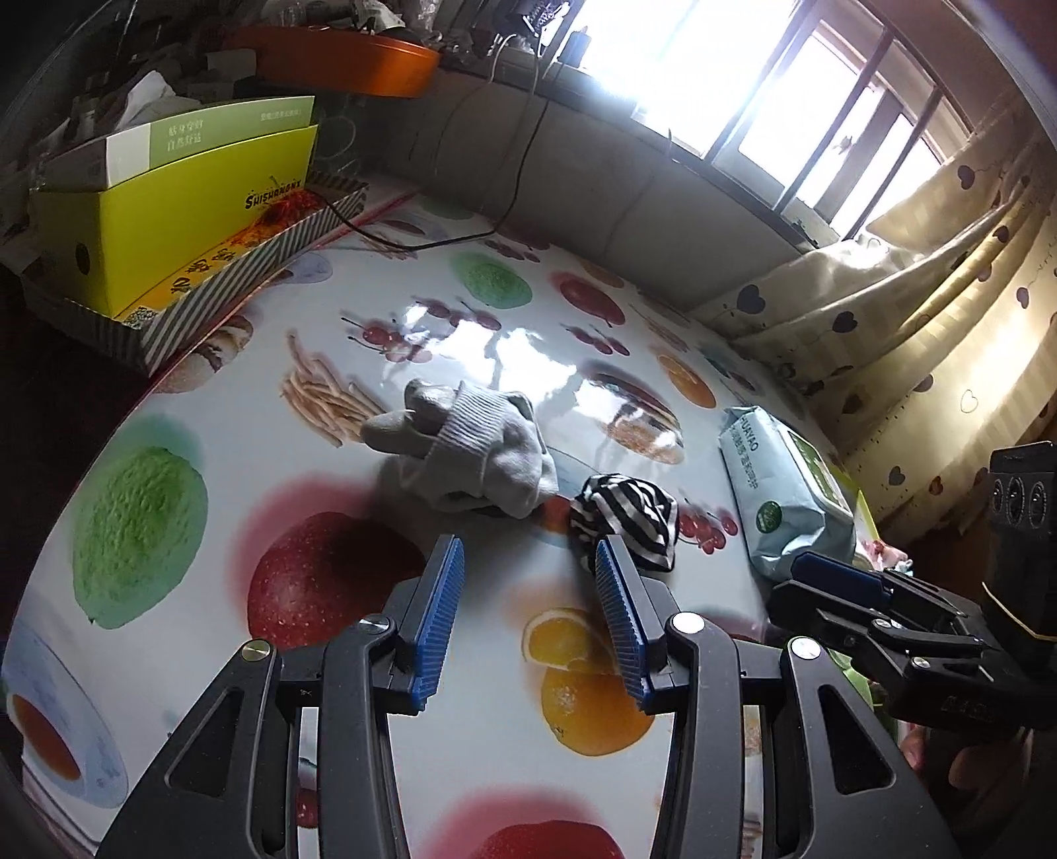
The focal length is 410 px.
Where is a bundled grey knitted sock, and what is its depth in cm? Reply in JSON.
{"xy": [471, 445], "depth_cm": 17.3}
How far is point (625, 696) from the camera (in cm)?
16.4
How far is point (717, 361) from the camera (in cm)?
49.3
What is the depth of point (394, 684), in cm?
6.5
